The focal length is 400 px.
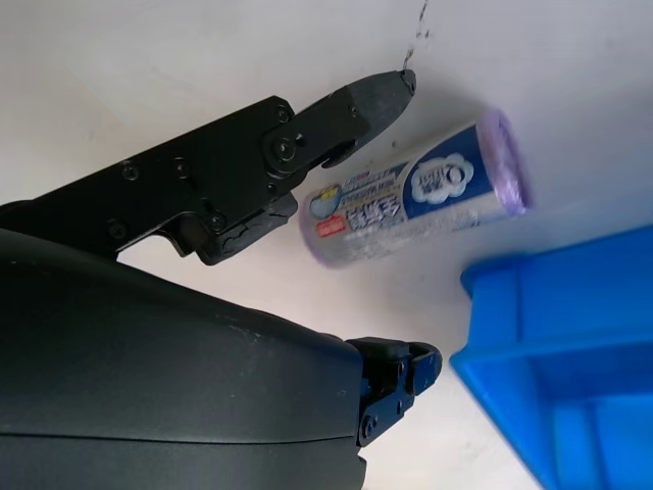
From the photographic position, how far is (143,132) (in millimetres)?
269

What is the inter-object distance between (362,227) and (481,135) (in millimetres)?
69

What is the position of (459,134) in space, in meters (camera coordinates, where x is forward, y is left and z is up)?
(0.178, -0.055, 0.050)

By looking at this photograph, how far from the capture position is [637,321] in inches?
6.54

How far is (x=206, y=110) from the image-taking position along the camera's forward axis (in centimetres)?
24.3

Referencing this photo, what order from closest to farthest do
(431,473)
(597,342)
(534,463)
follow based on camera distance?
(597,342)
(534,463)
(431,473)

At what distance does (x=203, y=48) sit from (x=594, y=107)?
19.8 cm

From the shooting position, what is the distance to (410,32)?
0.184 m

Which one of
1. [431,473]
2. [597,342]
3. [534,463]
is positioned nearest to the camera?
[597,342]

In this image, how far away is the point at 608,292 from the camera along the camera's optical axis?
0.607 feet

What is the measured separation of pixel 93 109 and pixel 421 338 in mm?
283

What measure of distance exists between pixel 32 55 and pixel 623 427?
45.8 centimetres

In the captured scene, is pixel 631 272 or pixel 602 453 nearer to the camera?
pixel 631 272

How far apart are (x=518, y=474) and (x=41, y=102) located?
0.514 meters

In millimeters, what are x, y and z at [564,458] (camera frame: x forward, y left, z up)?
(272, -158, -146)

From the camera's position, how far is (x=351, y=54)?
0.197m

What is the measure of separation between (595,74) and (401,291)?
168mm

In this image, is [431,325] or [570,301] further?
[431,325]

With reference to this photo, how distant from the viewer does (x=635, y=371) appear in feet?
0.865

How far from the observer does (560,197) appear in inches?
8.18

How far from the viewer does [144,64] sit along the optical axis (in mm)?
233

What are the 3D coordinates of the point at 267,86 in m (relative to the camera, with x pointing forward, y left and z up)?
(0.222, 0.037, 0.089)

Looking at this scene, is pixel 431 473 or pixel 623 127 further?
pixel 431 473
